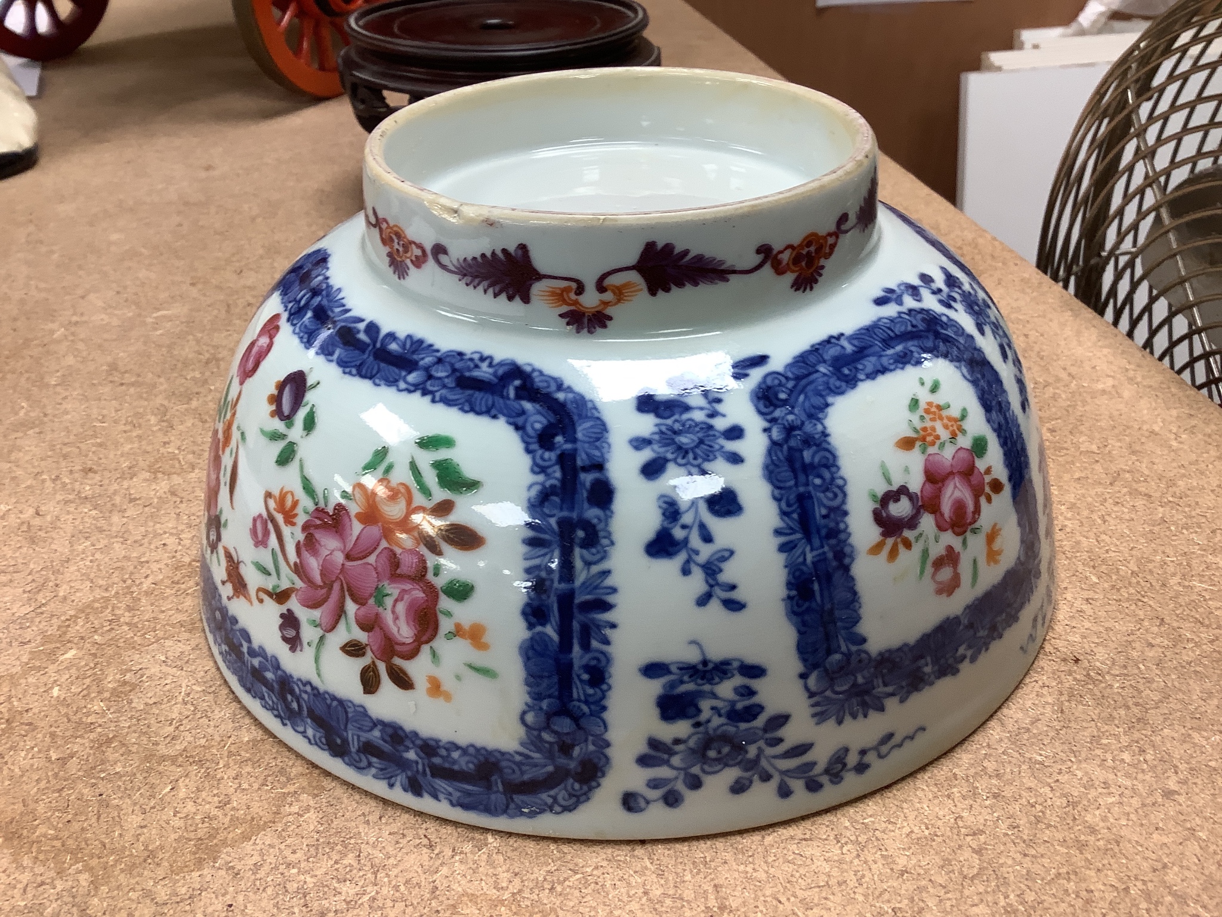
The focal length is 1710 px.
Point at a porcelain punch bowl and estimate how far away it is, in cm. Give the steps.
Position in the image: (623, 466)
Opposite edges: (208, 485), (1039, 454)
Span in pixels = sqrt((1039 - 208)^2 + (485 - 454)^2) = 832 px
Actual span: about 25.0 cm
Distance from the camera = focal length * actual span / span in pixels = 1710 * 25.0 / 832 = 51.4 cm
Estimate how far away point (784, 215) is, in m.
0.506
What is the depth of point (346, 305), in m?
0.545
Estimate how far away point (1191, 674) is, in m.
0.594
